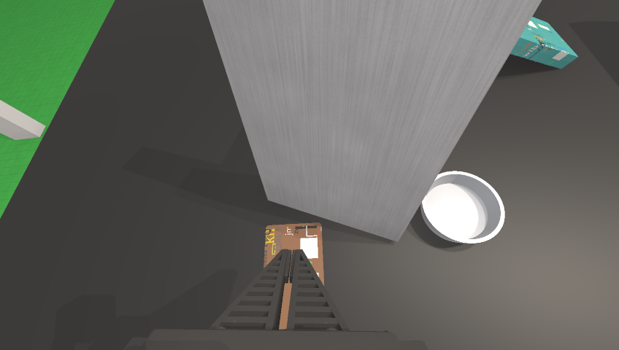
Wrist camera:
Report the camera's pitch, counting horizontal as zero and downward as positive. approx. 63°
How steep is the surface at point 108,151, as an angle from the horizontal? approx. 0°
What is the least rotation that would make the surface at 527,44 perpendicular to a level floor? approx. 1°
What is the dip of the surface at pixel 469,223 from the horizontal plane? approx. 0°
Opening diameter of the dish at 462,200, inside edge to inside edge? approx. 0.058 m
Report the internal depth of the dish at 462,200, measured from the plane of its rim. approx. 0.014 m
